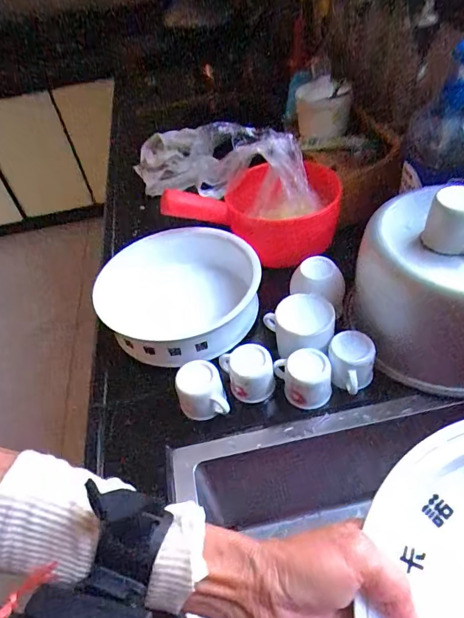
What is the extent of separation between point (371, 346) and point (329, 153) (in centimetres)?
44.1

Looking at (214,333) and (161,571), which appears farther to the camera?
(214,333)

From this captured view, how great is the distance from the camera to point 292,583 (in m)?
0.24

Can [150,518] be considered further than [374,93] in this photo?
No

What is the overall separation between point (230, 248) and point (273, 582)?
1.546 ft

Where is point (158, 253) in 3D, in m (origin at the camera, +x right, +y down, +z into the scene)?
(-0.116, -0.087, 0.666)

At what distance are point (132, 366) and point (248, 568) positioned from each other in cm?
34.4

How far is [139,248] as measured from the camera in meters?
0.66

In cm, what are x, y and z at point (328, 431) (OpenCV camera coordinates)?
(10.8, 13.7, 47.0)

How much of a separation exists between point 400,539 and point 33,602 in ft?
0.72

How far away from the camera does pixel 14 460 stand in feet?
0.92

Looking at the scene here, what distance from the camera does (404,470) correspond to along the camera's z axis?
27.2 cm

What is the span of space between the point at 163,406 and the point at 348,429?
23.4 centimetres

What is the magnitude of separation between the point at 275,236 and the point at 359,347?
9.74 inches

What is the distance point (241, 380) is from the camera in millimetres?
476

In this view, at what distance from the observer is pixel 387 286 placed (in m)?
0.47

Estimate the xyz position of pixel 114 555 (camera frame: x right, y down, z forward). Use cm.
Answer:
(-7.0, 14.6, 25.0)

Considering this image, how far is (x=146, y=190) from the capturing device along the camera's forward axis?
33.91 inches

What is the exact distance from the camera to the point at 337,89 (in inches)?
27.85

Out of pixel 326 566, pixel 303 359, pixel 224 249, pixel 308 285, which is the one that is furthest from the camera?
pixel 224 249

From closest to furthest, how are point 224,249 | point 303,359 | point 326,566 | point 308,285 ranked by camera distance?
1. point 326,566
2. point 303,359
3. point 308,285
4. point 224,249

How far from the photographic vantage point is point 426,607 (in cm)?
25.0

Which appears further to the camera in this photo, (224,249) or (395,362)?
(224,249)
